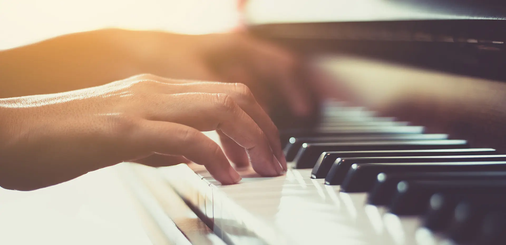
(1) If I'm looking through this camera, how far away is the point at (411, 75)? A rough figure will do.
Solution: 41 centimetres
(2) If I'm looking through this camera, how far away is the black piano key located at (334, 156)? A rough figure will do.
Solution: 32 centimetres
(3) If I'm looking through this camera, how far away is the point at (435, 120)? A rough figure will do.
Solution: 38 centimetres
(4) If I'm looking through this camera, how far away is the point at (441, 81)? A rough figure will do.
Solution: 37 centimetres
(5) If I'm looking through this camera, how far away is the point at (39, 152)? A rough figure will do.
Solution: 33 centimetres
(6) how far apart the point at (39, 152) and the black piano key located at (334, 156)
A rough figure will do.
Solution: 15 centimetres
